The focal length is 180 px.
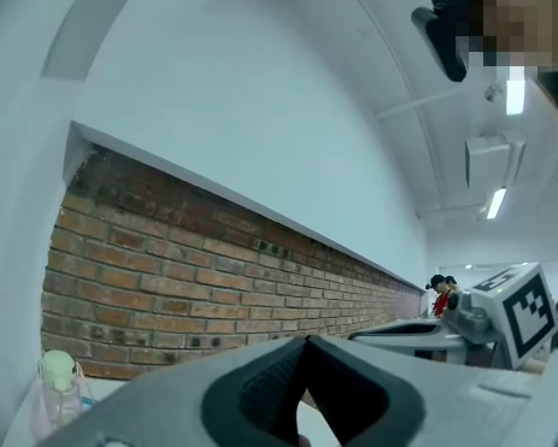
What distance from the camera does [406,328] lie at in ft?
0.498

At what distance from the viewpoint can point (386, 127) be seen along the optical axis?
81.36 inches

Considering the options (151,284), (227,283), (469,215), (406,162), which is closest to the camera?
(151,284)

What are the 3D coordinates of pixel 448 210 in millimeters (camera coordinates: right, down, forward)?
(3490, -407, 2841)

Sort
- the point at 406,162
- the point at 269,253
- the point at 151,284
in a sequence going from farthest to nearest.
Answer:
1. the point at 406,162
2. the point at 269,253
3. the point at 151,284

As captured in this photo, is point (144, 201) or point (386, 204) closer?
point (144, 201)

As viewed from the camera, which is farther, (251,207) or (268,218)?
(268,218)

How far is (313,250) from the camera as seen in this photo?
1.032 m

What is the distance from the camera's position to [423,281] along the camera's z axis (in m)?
3.213

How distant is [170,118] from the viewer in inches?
19.06

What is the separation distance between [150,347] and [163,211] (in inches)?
17.54

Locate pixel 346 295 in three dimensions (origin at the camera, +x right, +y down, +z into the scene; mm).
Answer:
(489, 528, 1197)

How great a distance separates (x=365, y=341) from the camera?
0.428 feet

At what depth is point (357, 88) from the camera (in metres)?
1.646

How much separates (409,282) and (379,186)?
1738 mm

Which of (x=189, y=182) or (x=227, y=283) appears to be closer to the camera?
(x=189, y=182)

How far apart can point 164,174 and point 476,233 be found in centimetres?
545.1

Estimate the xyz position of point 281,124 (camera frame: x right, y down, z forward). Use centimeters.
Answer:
(0.2, -44.5, 78.8)

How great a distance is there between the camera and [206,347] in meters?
0.568

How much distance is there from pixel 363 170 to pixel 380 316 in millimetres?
1513

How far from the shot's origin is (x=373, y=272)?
5.100 ft

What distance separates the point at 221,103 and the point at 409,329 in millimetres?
793

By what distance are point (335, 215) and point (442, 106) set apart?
2252 mm
